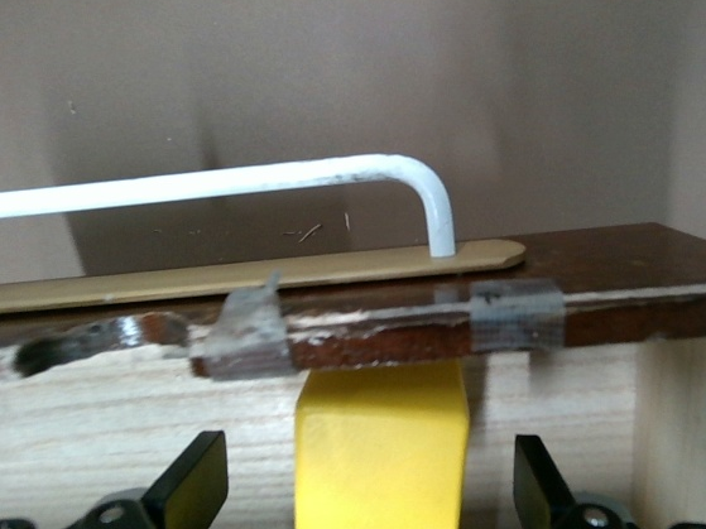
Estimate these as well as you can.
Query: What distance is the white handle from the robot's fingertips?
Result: 9.2 cm
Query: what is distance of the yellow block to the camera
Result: 14.3 cm
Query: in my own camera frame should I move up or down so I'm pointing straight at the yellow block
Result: up
